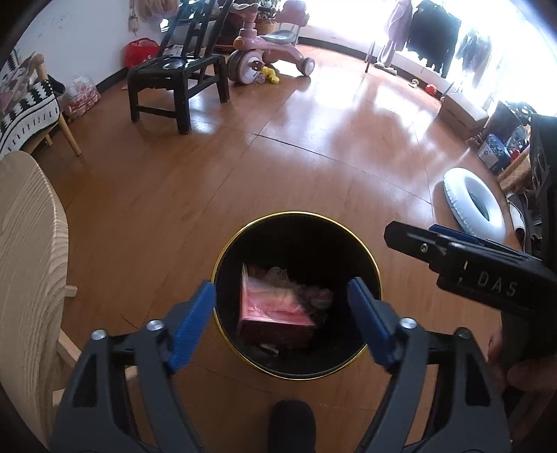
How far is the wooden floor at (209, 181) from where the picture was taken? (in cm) Somewhere near 66.7cm.
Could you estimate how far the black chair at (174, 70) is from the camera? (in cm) It's 58.9cm away.
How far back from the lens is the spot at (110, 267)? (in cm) Close to 47.8cm.
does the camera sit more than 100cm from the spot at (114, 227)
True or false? false
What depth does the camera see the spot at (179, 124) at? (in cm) 75.2cm or so.
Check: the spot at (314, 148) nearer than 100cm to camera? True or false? true
